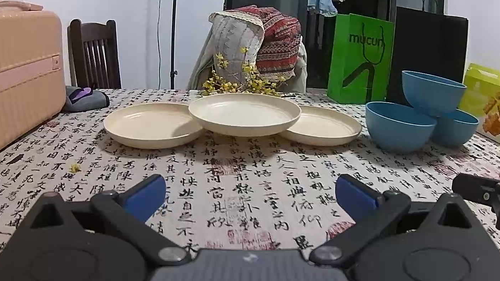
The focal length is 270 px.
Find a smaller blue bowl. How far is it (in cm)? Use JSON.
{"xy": [397, 128], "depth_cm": 40.6}
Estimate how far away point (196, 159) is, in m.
0.40
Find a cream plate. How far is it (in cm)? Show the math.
Position in the image: (238, 113)
Edges: (191, 115), (299, 115)
Size in pixels = 299 - 191 = 108 px
True size ~ 19.1 cm
Distance = focal length * true size / size in pixels = 270 * 19.1 / 108 = 47.8 cm
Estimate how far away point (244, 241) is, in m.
0.24
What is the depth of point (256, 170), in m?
0.38
